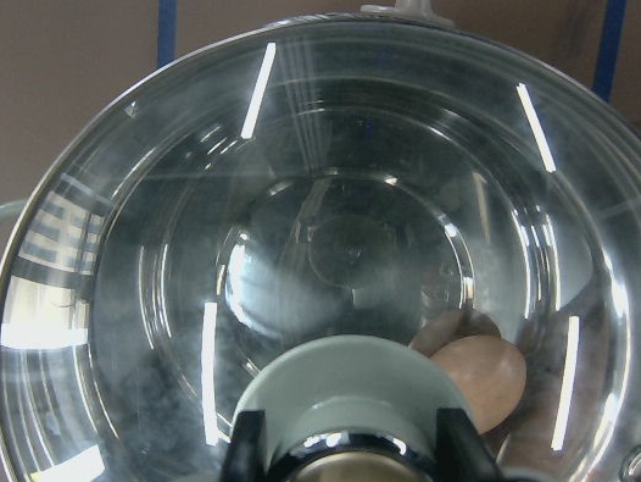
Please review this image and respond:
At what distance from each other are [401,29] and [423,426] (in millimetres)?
116

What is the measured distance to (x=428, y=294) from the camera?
27.6cm

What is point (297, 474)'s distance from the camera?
129mm

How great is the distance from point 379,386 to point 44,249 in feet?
0.41

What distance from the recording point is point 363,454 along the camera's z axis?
0.425 feet

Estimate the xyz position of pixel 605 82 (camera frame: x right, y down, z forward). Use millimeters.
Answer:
(153, -85, 302)

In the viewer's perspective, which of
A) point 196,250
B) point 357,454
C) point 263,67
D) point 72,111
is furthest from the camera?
point 72,111

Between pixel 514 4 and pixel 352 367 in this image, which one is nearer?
pixel 352 367

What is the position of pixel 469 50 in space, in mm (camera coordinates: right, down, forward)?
(47, -59, 176)

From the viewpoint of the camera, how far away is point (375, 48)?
0.594ft

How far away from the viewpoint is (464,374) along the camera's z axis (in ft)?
0.86

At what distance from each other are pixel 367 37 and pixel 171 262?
0.14 m

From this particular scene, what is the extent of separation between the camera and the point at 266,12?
0.31 metres

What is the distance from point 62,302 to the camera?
0.683 ft

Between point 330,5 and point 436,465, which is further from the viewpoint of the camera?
point 330,5

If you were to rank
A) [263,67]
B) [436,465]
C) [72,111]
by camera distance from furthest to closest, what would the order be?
[72,111] → [263,67] → [436,465]

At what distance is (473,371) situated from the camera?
10.28 inches

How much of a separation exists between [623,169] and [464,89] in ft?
0.19

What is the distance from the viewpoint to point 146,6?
310 mm

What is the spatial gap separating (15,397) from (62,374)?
0.02 m

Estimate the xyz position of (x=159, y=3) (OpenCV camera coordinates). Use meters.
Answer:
(-0.090, -0.132, 0.309)

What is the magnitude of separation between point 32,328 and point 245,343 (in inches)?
4.19

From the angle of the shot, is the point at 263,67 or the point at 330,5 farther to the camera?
the point at 330,5
